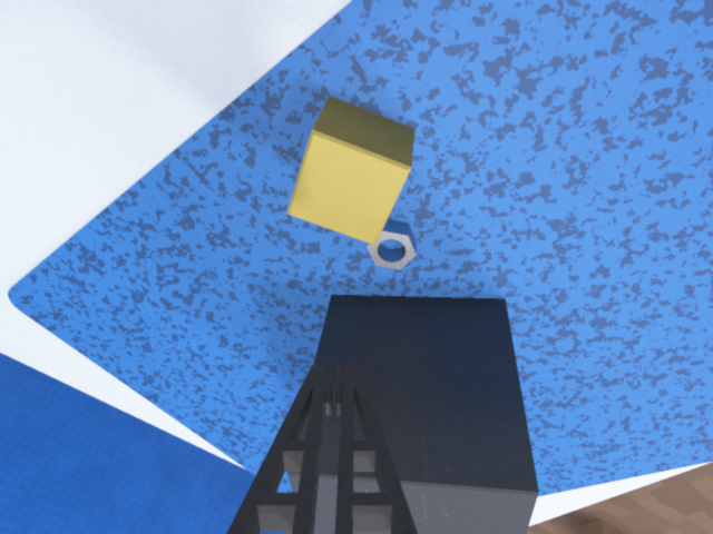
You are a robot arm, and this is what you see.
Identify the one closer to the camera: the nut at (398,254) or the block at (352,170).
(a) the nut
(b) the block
b
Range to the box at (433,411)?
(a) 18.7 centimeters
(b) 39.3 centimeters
a
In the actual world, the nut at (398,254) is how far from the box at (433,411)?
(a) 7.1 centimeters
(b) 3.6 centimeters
a
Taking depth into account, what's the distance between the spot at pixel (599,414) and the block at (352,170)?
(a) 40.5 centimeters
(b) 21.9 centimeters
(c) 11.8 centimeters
b
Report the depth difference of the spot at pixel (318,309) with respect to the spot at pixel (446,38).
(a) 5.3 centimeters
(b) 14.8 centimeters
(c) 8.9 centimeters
c
